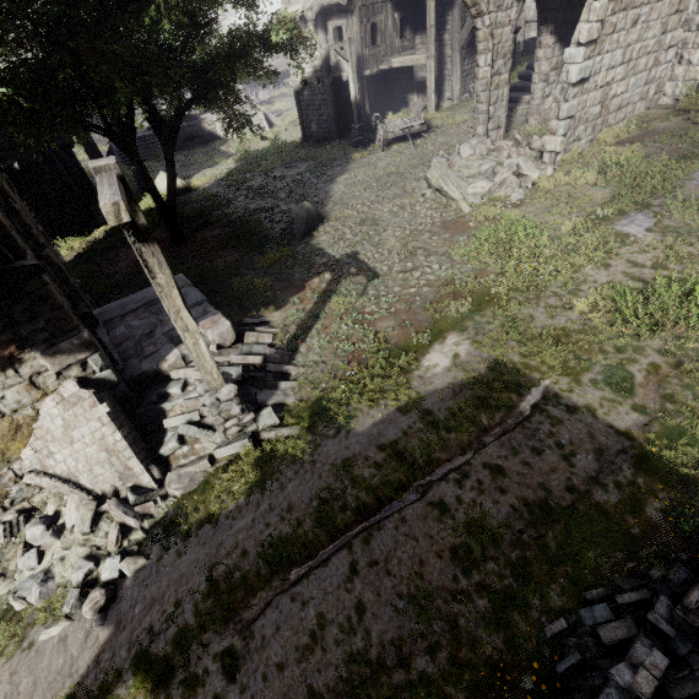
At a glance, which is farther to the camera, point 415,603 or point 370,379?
point 370,379

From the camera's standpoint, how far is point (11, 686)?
4929 millimetres

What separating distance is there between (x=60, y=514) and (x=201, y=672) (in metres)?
3.86

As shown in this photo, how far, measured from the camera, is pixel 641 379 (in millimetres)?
6150

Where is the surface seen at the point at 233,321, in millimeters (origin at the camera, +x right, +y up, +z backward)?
(-2949, 703, -9903)

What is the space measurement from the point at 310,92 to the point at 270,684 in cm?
2584

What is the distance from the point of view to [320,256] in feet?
37.9

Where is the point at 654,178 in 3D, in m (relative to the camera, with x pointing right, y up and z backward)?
(7.60, 4.28, -9.89)

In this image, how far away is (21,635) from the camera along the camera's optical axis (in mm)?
5324

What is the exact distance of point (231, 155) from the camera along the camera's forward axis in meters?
27.5

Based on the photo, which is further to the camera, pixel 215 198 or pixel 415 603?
pixel 215 198

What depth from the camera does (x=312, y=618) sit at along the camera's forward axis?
4.83m

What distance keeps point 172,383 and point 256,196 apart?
12235mm

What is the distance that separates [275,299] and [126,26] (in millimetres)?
8095

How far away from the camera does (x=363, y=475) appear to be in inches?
239

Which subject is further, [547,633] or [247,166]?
[247,166]

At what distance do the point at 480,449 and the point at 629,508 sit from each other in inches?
74.5

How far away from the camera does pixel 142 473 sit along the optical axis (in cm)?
661

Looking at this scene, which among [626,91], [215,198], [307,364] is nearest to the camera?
[307,364]

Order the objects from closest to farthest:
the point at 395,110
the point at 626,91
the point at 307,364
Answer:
the point at 307,364, the point at 626,91, the point at 395,110

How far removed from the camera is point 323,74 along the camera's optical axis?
2110 centimetres

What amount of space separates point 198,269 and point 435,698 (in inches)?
490

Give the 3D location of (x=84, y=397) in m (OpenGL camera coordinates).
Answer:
(-4.36, -0.79, -6.38)
